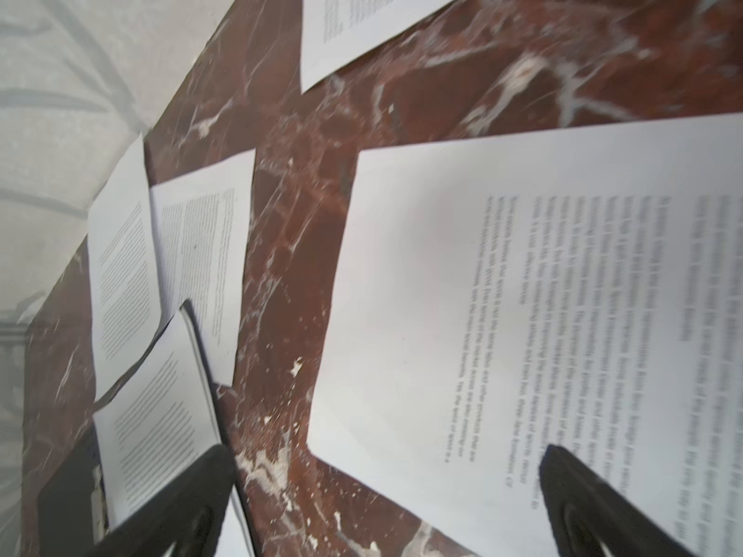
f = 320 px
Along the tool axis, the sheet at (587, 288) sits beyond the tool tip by 7.1 cm.
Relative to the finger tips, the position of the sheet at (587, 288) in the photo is higher.
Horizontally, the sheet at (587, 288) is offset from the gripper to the right.
